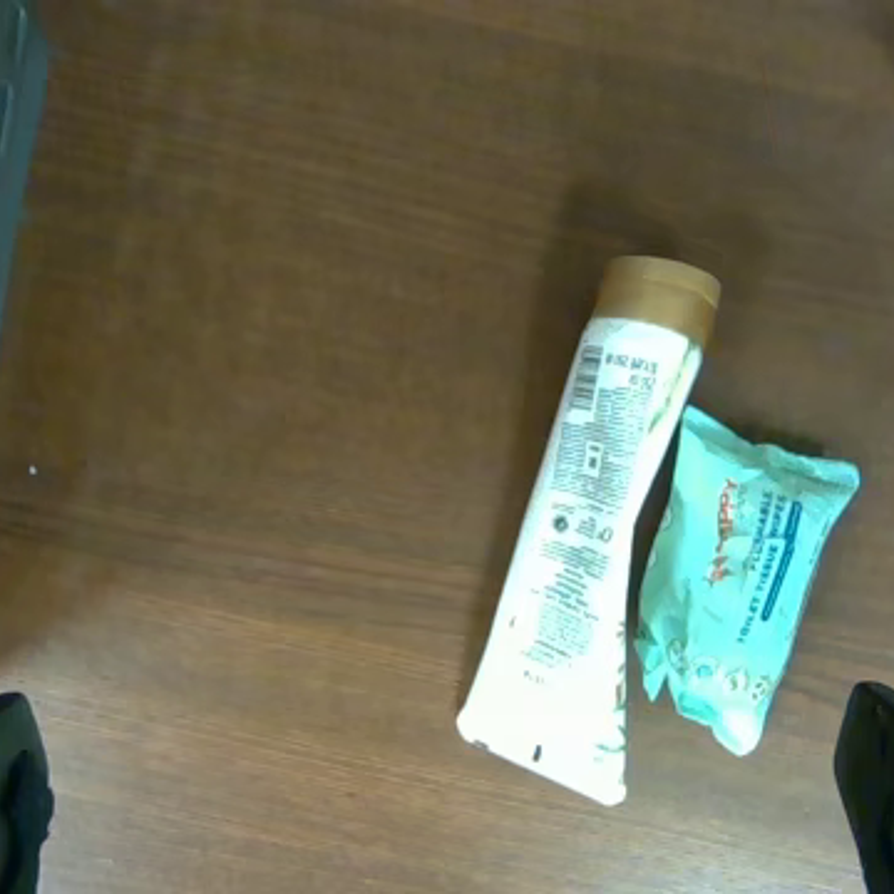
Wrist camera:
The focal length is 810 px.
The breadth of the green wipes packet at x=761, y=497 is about 63 mm.
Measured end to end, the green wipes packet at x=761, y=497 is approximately 117 mm.
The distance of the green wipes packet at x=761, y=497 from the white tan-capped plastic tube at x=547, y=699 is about 117 mm.
